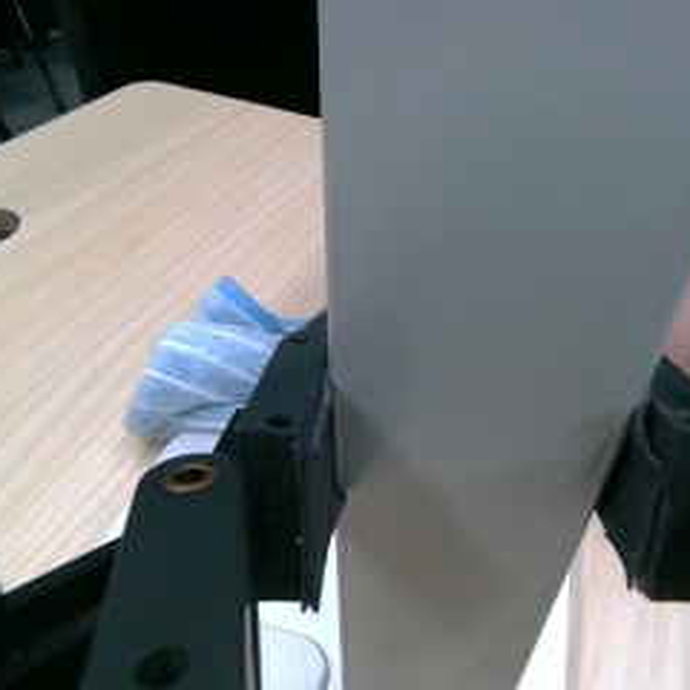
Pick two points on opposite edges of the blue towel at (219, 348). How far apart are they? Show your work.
Actual size ≈ 7.7 cm
Edges: (153, 439), (255, 299)
Size in the image = sqrt((255 - 153)^2 + (439 - 299)^2) = 173 px
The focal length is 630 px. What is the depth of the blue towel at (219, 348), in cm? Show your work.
Depth = focal length * actual size / size in the image = 630 * 7.7 / 173 = 28.0 cm
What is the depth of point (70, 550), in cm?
24.2
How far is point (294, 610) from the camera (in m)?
0.227
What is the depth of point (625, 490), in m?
0.087
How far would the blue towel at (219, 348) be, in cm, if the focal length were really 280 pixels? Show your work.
Depth = focal length * actual size / size in the image = 280 * 7.7 / 173 = 12.5 cm
